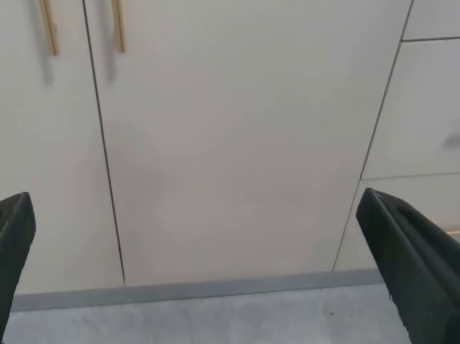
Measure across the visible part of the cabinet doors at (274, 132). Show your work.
Actual size ~ 40.5 cm
Edge pixels: (106, 132), (371, 132)
Size in pixels = 371 - 106 = 265 px
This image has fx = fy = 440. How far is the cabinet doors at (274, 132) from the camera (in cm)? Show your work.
Distance = focal length * actual size / size in pixels = 440 * 40.5 / 265 = 67.2 cm
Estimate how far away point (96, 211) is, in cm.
72.2
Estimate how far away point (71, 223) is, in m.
0.73
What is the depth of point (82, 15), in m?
0.52
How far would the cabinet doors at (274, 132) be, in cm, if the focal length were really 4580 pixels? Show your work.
Distance = focal length * actual size / size in pixels = 4580 * 40.5 / 265 = 700.0 cm
